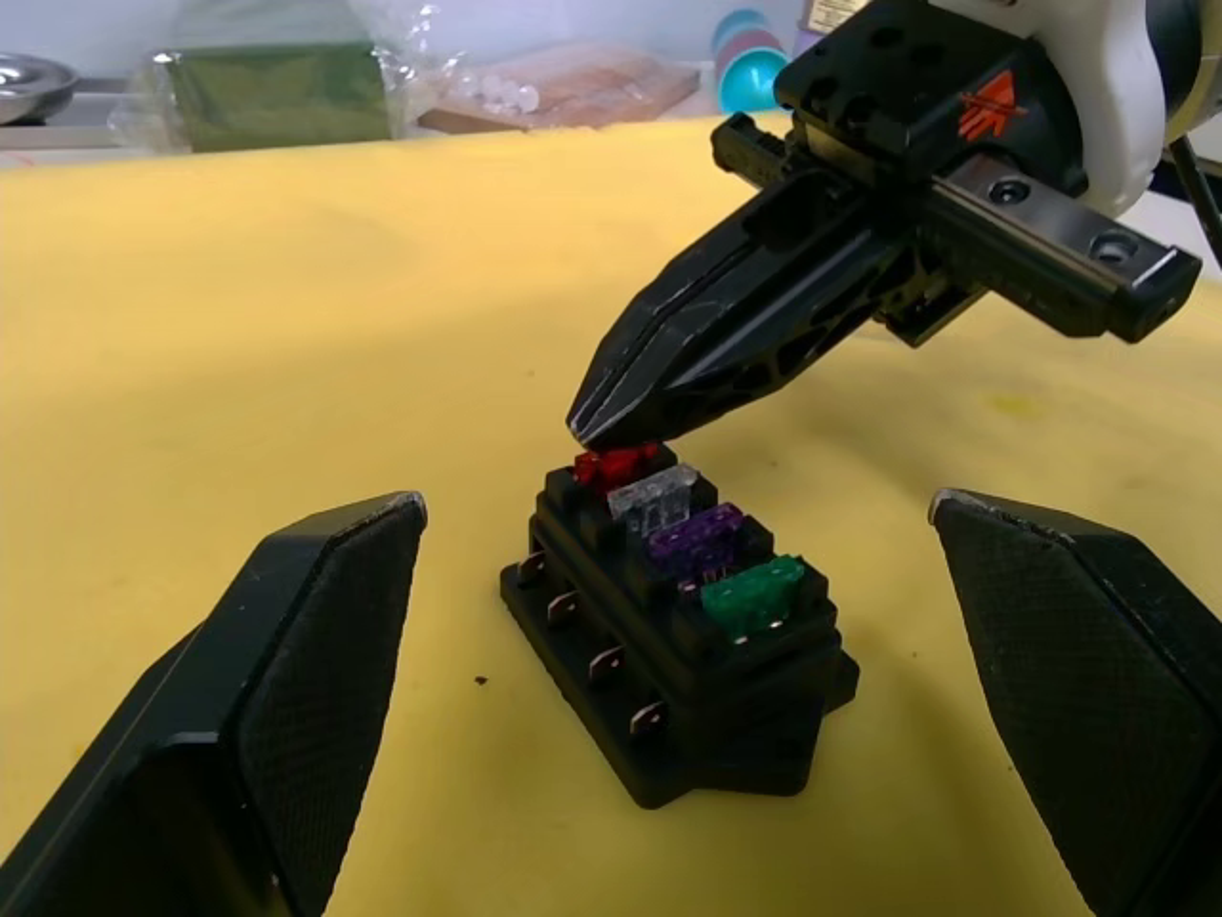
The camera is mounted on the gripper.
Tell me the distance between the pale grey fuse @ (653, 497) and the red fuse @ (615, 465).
About 13 mm.
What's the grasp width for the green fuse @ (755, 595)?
About 11 mm.
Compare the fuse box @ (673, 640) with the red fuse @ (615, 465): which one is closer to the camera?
The fuse box.
